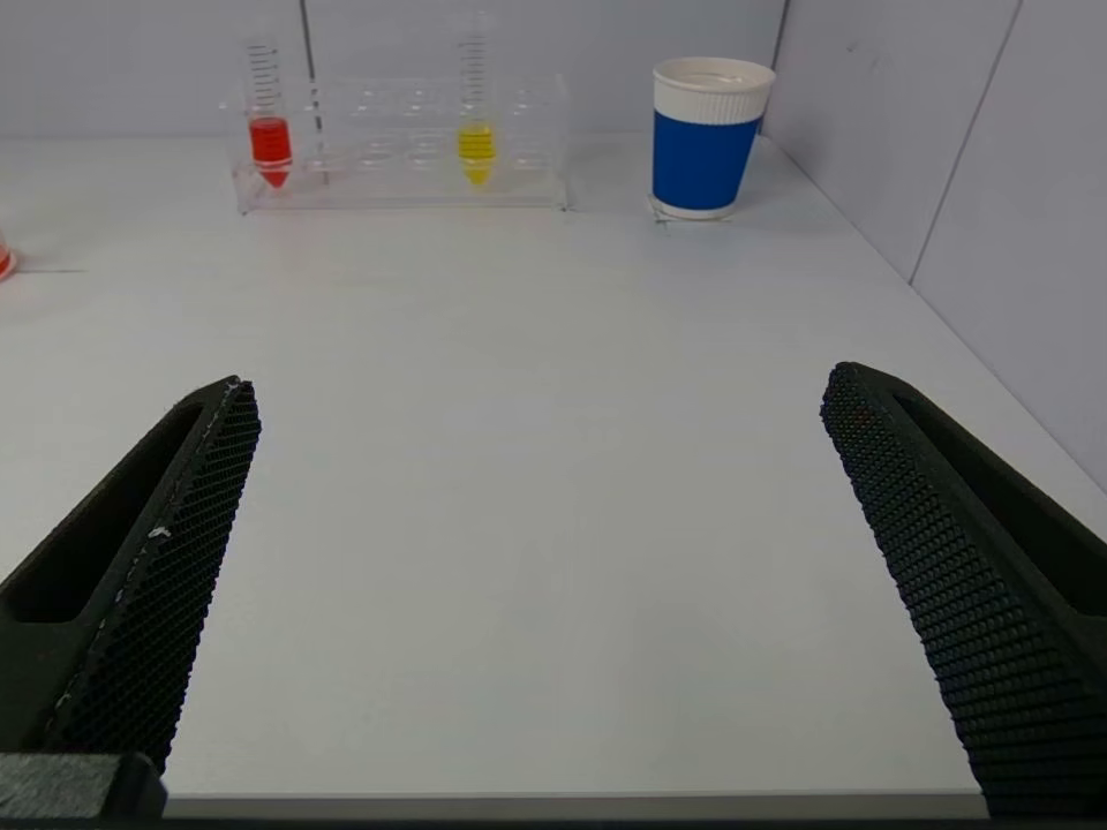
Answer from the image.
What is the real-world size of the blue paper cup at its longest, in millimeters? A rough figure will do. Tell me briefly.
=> Maybe 111 mm.
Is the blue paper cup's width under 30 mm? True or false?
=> False
